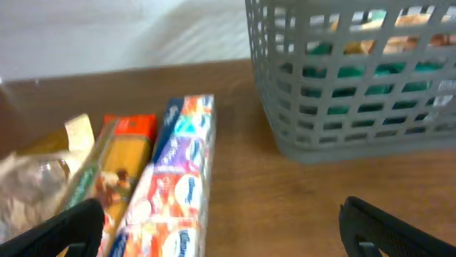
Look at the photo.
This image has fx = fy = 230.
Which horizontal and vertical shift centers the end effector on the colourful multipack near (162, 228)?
Left: 2.2 inches and down: 3.4 inches

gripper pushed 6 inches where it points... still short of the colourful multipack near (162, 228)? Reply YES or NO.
NO

